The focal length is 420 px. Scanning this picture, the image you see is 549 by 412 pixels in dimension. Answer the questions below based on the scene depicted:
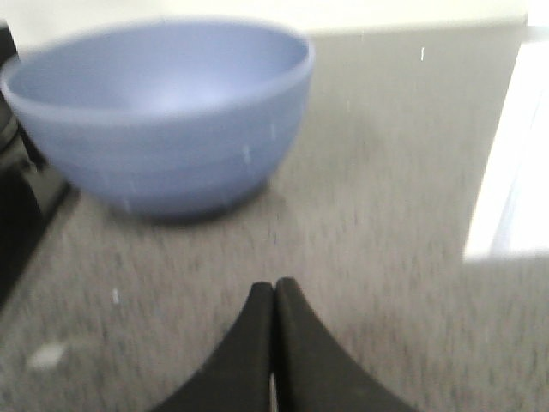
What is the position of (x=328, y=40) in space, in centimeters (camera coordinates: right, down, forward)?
(6.0, -18.7, 50.6)

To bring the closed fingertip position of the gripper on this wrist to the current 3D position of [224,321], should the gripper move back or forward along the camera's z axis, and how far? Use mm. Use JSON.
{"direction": "forward", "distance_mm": 54}

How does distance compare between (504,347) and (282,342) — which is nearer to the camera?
(282,342)

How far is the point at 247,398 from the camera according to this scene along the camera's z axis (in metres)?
0.064

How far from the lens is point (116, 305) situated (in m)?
0.180

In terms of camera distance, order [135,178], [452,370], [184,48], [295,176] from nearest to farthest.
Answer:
[452,370], [135,178], [295,176], [184,48]

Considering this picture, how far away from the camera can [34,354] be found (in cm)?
16.1

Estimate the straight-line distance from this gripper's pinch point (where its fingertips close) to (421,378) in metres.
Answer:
0.067

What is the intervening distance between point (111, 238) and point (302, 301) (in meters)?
0.149

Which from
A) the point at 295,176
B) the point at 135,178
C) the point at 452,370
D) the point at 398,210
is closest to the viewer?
the point at 452,370

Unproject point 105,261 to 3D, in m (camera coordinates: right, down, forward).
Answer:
(-0.082, 0.031, 0.202)

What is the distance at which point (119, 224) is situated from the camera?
226 millimetres

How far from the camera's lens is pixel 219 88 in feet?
0.945

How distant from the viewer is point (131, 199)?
0.186 meters

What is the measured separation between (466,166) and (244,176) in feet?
0.501

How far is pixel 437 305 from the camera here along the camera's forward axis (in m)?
0.174

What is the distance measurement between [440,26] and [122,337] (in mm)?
549

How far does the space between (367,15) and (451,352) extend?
1.612ft

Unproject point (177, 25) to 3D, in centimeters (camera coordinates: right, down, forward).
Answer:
(-6.6, -11.3, 27.8)

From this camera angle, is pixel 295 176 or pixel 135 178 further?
pixel 295 176

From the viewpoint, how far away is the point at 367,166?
26.8 centimetres

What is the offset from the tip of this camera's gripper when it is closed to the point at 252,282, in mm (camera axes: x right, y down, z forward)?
(-12, 7, 71)

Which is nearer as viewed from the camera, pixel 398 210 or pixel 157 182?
pixel 157 182

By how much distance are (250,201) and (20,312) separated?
12.0 centimetres

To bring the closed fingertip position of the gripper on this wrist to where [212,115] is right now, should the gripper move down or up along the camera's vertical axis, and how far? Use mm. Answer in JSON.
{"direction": "up", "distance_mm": 63}

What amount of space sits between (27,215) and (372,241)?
18.4 centimetres

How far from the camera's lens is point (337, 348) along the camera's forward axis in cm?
8.0
